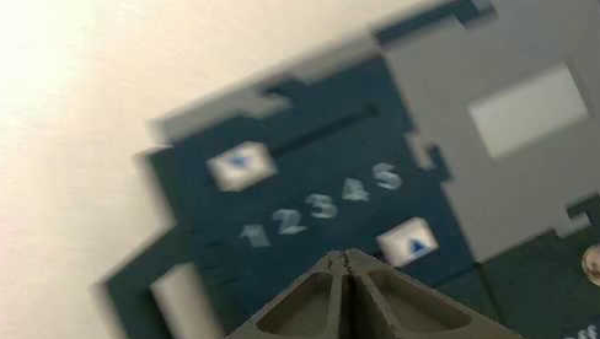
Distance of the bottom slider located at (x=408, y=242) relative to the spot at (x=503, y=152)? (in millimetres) Best guess: 56 mm.
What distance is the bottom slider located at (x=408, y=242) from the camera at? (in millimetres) Somewhere near 218 mm.
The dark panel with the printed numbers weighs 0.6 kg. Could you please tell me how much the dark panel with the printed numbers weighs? The dark panel with the printed numbers weighs 0.6 kg.
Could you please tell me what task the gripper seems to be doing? Operating a slider on a panel
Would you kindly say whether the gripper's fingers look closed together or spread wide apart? Closed together
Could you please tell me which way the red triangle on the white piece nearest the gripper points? The triangle is blue, not red.
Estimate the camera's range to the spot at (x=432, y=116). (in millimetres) That's 224 mm.
